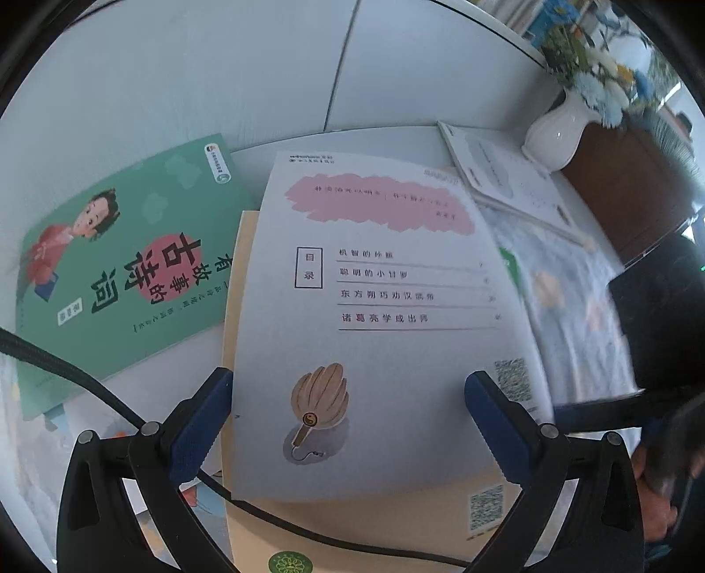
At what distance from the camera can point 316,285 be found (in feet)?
0.485

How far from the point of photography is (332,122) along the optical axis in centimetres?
24.1

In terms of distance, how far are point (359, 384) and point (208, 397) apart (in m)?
0.070

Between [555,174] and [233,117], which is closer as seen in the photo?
[233,117]

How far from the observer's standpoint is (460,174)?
0.849 ft

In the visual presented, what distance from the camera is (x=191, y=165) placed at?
16.8 centimetres

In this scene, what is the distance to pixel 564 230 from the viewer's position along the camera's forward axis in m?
0.279

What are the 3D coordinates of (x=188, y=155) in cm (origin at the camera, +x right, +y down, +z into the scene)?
(-13.2, -11.3, 17.2)

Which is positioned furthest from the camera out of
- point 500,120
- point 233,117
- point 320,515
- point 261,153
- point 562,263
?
point 500,120

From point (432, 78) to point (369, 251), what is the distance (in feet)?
0.799

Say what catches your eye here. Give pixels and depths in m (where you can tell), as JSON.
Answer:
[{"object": "black cable", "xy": [309, 533]}, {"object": "fan drawing", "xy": [320, 397], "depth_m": 0.120}, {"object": "floral tablecloth", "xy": [573, 309], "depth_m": 0.221}, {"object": "cartoon child", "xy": [50, 253]}, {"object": "QR code", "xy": [486, 508]}, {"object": "white wall panels", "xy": [265, 75], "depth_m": 0.156}]

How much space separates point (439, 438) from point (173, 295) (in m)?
0.164

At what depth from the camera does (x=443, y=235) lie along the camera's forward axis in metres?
0.183

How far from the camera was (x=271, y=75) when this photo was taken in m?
0.159

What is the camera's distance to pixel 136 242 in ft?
0.445

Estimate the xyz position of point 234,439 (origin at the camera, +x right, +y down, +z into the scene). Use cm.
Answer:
(-5.4, 6.8, 10.4)

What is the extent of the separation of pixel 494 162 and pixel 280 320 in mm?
336
